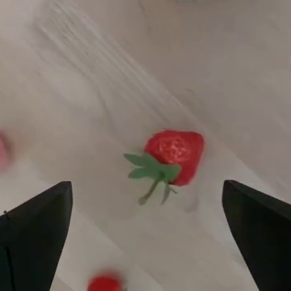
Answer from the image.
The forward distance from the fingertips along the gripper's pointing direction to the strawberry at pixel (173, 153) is 28 millimeters.
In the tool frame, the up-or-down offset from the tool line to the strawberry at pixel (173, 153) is 5 millimeters up.
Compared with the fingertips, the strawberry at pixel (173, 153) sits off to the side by 16 millimeters to the right.
